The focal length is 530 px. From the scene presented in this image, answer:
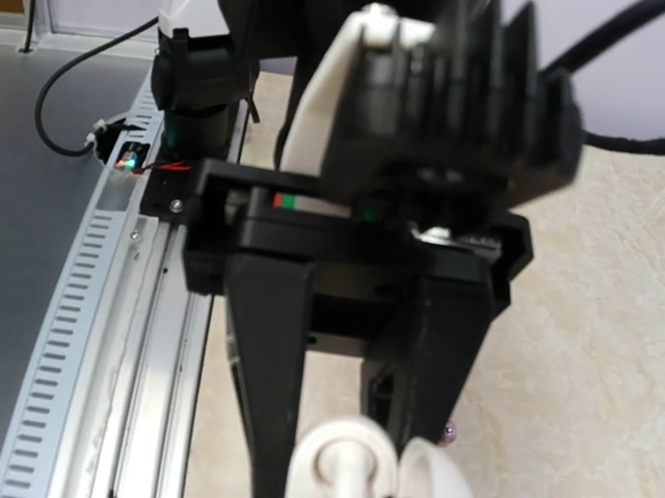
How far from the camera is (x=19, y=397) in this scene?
1.130ft

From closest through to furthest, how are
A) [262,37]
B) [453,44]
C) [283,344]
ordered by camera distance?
[453,44] → [283,344] → [262,37]

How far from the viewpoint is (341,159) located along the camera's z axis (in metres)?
0.082

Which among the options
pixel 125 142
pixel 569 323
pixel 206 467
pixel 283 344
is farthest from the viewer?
pixel 125 142

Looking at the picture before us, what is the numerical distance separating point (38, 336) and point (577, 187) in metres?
0.615

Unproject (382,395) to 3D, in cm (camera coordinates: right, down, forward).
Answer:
(1.7, 4.5, 15.8)

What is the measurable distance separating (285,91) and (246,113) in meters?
0.074

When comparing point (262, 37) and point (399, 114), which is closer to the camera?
point (399, 114)

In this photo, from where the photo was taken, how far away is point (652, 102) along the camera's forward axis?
28.76 inches

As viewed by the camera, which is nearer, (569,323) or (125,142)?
(569,323)

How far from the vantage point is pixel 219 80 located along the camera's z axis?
42.1cm

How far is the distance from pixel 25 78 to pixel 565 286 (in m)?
0.655

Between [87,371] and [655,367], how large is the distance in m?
0.517

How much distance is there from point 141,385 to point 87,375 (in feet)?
0.136

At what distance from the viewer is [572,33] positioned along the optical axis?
0.648 meters

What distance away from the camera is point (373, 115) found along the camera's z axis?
65 mm

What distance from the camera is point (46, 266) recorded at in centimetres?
41.8

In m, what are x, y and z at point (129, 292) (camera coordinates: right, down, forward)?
(-0.162, 0.035, 0.418)

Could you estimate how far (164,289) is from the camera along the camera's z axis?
0.428m

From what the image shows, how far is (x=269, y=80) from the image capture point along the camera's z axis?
647 millimetres

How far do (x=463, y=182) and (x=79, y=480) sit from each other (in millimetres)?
347

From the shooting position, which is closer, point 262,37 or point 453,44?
point 453,44

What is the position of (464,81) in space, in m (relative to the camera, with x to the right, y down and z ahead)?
(0.017, -0.021, 0.062)
